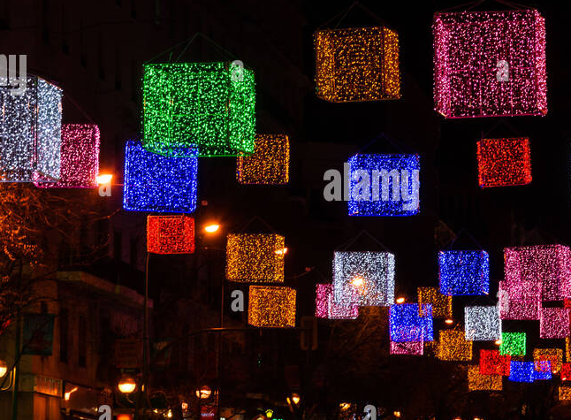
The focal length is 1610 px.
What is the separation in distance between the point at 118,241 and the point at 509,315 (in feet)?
90.8

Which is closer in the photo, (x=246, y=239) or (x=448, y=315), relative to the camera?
(x=246, y=239)

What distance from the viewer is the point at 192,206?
1352 inches

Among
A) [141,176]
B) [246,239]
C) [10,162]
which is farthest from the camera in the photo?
[246,239]

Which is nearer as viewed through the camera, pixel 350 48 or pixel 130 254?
pixel 350 48

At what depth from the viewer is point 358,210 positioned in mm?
32813

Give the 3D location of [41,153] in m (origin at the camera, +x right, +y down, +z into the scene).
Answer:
(-4.21, -0.98, 28.18)

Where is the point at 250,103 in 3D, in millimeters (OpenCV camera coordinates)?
(-550, -1691, 25570)

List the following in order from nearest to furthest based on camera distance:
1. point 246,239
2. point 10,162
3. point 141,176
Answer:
point 10,162 → point 141,176 → point 246,239

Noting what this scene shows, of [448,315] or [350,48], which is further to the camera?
[448,315]

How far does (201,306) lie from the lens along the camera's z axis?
7219cm

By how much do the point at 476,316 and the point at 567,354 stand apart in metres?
15.9

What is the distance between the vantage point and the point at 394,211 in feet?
103

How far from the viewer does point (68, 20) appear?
57630mm

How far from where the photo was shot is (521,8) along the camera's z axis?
2104 centimetres

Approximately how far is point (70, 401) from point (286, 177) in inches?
1041

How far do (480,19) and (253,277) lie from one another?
26.4m

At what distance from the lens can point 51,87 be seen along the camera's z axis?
27.7 metres

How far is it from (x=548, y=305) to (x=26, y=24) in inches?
770

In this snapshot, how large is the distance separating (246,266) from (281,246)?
17.1 meters

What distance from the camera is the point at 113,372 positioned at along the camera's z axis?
213 feet

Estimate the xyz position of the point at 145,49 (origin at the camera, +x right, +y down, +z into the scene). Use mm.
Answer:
(-5746, -6573, 66728)

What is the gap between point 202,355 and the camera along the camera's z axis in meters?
66.9
